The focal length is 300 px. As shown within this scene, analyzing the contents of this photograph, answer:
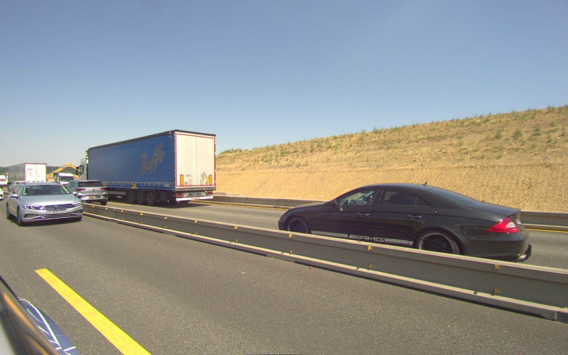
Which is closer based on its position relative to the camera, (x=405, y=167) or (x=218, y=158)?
(x=218, y=158)

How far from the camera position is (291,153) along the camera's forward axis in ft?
209

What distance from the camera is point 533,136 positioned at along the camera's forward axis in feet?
122

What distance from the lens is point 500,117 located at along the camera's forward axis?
4442cm

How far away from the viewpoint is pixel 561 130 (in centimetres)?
3619

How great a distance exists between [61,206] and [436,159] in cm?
3833

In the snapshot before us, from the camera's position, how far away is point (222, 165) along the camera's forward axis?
16.5m

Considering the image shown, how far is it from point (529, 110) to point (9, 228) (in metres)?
56.3

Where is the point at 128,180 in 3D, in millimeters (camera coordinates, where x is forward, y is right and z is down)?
(18819, -9653, 221)

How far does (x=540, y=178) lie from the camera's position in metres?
27.6

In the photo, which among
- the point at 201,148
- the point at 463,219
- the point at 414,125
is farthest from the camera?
the point at 414,125

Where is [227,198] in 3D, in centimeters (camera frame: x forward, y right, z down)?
(1757, -310, 129)

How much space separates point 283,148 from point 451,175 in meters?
41.5

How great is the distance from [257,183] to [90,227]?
42.0m

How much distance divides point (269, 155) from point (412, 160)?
36064mm

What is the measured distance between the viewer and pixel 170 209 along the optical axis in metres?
16.0

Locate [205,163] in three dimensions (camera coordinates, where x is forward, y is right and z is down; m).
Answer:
(15.66, -3.94, -0.66)

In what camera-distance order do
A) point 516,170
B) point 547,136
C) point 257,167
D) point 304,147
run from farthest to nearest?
point 304,147 > point 257,167 > point 547,136 > point 516,170

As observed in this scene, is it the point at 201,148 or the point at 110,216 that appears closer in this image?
the point at 110,216

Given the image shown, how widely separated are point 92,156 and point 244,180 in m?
33.1

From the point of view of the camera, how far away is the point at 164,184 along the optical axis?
15.7m

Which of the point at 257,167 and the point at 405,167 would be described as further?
the point at 257,167

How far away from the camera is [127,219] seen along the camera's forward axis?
9903mm
